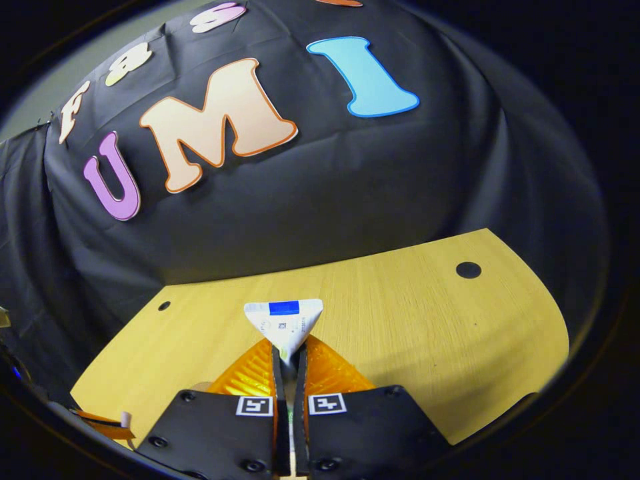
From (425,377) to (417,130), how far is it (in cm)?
50.4

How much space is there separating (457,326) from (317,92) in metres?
0.550

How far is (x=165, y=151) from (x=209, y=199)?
0.644 feet

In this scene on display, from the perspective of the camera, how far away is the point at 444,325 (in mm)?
260

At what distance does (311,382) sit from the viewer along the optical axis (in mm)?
81

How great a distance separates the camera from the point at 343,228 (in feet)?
1.611

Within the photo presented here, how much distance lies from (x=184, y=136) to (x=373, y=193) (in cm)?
47.2

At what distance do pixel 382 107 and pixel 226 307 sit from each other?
0.643 meters

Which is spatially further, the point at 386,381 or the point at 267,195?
the point at 267,195

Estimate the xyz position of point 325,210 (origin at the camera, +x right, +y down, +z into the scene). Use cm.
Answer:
(1.4, -7.5, 47.3)

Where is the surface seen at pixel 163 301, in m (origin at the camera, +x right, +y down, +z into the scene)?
(-0.534, 0.243, 0.562)

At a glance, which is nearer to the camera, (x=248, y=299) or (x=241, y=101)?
(x=241, y=101)

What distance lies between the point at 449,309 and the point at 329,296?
0.768 feet

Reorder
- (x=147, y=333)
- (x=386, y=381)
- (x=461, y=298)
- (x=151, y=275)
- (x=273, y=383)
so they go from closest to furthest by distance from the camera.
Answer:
(x=273, y=383) → (x=386, y=381) → (x=461, y=298) → (x=147, y=333) → (x=151, y=275)

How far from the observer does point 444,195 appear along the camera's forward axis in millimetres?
442

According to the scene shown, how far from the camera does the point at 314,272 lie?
1.705 feet

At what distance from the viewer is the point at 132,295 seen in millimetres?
581

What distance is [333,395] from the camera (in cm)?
6.5

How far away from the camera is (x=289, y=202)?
0.466 meters

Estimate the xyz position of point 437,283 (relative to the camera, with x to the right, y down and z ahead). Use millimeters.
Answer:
(221, 88, 347)

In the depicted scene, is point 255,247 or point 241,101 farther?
point 255,247

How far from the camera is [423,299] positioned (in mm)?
327

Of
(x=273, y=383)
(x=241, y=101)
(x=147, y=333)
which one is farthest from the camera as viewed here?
(x=147, y=333)
